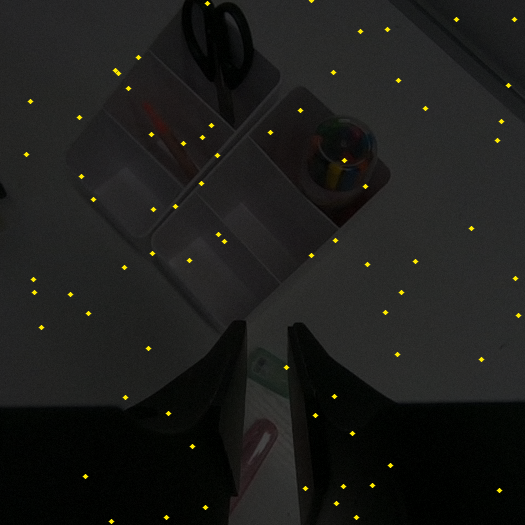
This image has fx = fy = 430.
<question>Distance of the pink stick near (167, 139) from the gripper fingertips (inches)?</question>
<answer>About 9.9 inches from the pink stick near (167, 139).</answer>
